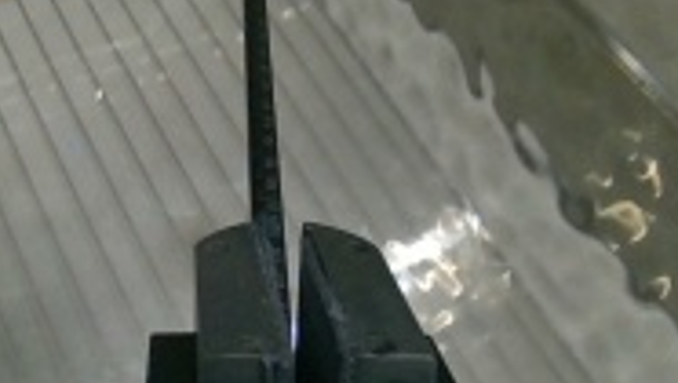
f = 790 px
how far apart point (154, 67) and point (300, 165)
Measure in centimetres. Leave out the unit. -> 5.6
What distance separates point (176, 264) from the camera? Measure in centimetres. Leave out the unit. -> 21.1
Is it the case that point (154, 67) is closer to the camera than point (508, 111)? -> No
